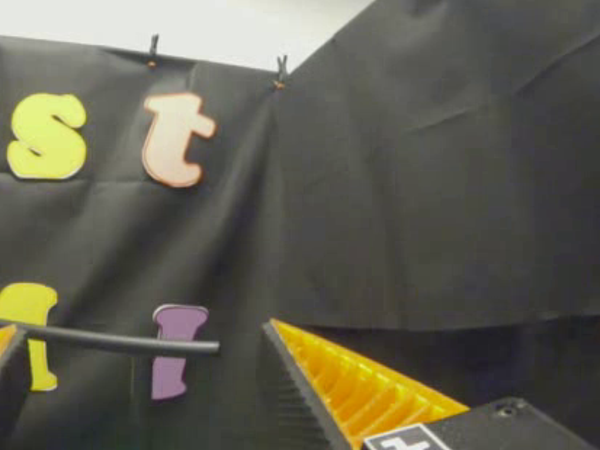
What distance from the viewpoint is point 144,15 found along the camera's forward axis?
1.64 metres

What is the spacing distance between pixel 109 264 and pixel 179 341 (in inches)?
28.53

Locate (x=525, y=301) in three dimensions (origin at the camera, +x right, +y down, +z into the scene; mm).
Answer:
(323, 129, 595)

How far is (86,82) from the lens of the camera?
1044mm

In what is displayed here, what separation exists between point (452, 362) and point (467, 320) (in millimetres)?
104

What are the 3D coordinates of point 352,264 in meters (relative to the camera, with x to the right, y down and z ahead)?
(0.110, 0.093, 0.954)

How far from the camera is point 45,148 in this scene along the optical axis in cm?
95.5

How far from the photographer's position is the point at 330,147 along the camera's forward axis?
1.07 metres

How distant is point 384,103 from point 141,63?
68.8 cm

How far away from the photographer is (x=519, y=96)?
0.63 meters

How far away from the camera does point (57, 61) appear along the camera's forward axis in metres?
1.00

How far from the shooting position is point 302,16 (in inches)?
82.06

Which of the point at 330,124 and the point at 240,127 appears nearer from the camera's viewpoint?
the point at 330,124

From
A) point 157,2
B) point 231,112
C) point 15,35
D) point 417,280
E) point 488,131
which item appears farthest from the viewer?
point 157,2

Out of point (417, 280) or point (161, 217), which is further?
point (161, 217)

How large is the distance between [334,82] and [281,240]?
0.47m

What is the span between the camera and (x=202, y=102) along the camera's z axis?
1.22 meters

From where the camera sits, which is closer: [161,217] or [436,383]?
[436,383]

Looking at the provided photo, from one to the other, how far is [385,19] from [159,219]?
738mm

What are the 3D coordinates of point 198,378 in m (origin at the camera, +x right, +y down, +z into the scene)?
(-0.217, 0.426, 1.065)

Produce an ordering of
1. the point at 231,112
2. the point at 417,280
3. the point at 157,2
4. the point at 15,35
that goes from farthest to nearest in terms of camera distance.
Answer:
the point at 157,2 → the point at 231,112 → the point at 15,35 → the point at 417,280

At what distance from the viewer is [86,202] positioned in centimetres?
99.3

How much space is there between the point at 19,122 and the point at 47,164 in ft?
0.46
